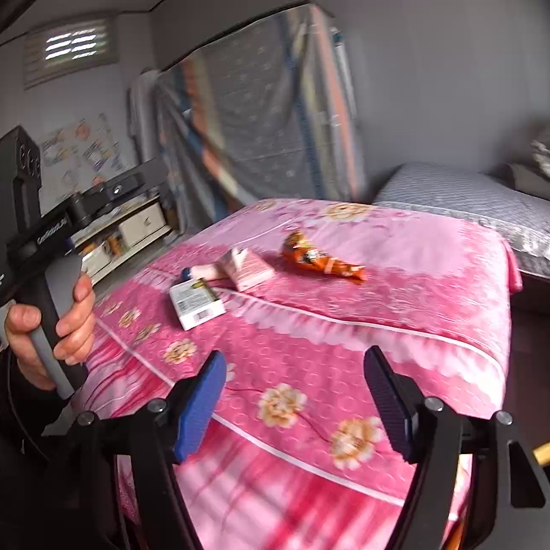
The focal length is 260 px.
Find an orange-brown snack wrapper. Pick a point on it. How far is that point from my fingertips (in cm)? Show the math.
Where the fingertips would meet: at (296, 360), depth ≈ 12.9 cm
Orange-brown snack wrapper: at (298, 249), depth ≈ 40.8 cm
Forward = object depth - fingertip depth = 40.8 - 12.9 = 27.9 cm
Right of the fingertips ≈ 0.5 cm
Down from the fingertips ≈ -9.8 cm
Straight-line distance = √(forward² + right² + down²) = √(27.9² + 0.5² + (-9.8)²) = 29.6 cm
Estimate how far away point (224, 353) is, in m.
0.304
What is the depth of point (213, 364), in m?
0.107
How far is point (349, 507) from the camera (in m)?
0.140
